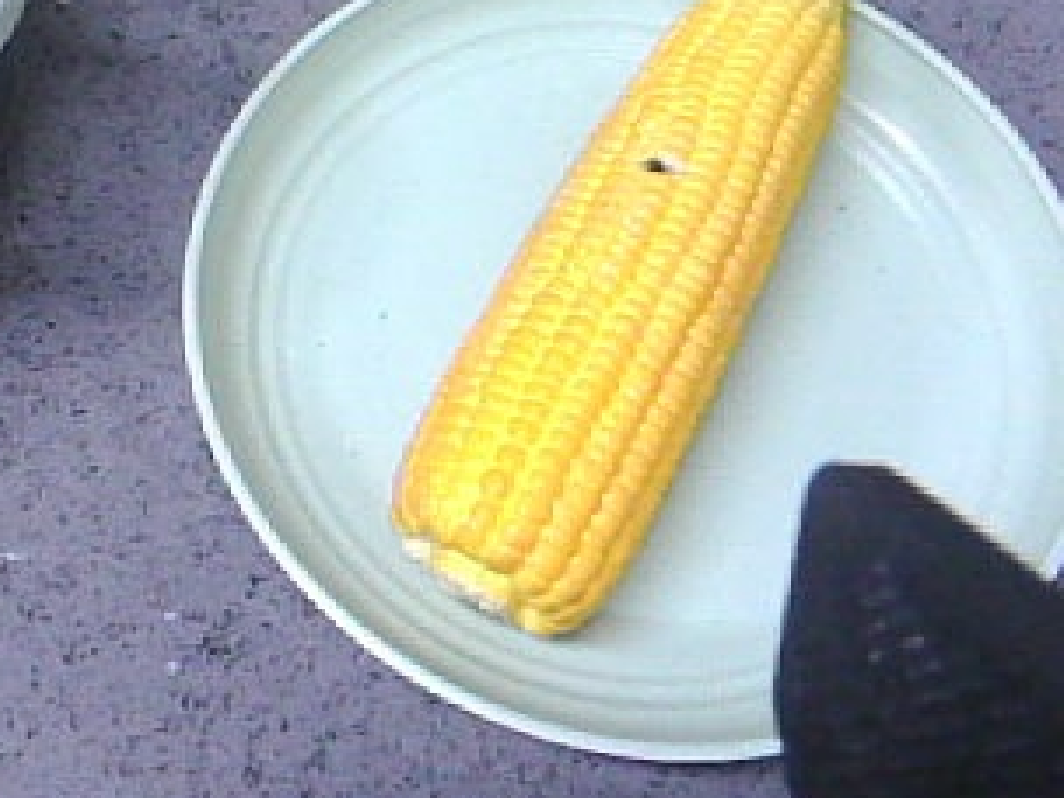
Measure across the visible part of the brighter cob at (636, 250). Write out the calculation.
Physical span: about 4.5 cm
Endpoints: (548, 206), (749, 307)
Apparent span = sqrt((749 - 548)^2 + (307 - 206)^2) = 225 px
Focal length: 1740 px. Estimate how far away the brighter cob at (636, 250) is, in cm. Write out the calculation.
Distance = focal length * physical span / apparent span = 1740 * 4.5 / 225 = 34.8 cm
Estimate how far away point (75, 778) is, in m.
0.354
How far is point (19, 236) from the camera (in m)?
0.421
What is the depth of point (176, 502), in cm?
38.5
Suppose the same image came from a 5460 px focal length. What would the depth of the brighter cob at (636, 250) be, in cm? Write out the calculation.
Distance = focal length * physical span / apparent span = 5460 * 4.5 / 225 = 109.2 cm
